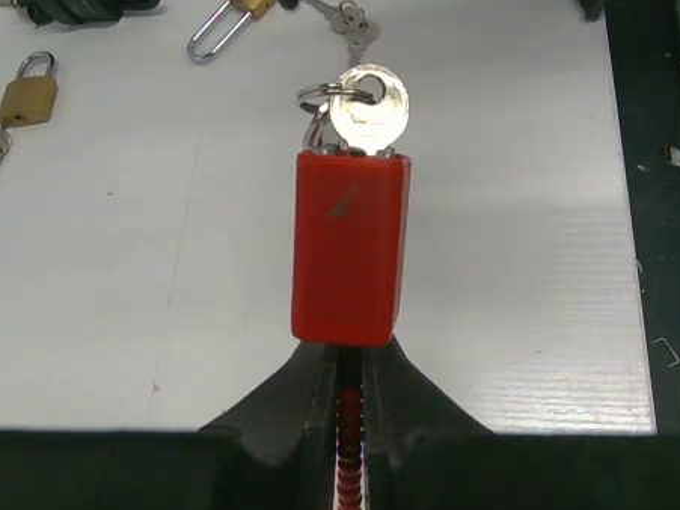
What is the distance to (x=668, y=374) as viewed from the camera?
258 mm

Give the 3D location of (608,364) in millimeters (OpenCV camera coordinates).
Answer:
(118, 48, 252)

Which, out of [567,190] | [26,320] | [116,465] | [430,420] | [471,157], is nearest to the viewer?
[116,465]

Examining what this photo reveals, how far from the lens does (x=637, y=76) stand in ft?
1.038

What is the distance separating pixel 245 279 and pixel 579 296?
169 millimetres

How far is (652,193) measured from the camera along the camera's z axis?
291 millimetres

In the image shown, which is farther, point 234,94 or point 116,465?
point 234,94

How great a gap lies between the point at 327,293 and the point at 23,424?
0.970 ft

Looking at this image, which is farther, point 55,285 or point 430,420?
point 55,285

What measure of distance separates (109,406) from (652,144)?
1.039 ft

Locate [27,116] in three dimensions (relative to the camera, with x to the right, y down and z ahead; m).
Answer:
(-0.210, -0.093, 0.400)

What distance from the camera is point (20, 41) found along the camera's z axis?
1.458 ft

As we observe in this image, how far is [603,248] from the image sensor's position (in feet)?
0.889

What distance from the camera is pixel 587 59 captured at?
1.018ft

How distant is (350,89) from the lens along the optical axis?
0.103 metres

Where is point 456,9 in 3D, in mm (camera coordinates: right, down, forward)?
(70, -147, 346)

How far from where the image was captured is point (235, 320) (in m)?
0.309

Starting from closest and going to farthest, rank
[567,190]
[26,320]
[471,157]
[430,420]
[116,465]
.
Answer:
1. [116,465]
2. [430,420]
3. [567,190]
4. [471,157]
5. [26,320]

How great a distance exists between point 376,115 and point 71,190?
0.324m

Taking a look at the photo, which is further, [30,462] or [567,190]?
[567,190]

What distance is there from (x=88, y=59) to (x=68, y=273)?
0.536 ft

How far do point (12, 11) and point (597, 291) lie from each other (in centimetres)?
47.0

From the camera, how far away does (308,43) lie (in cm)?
36.7
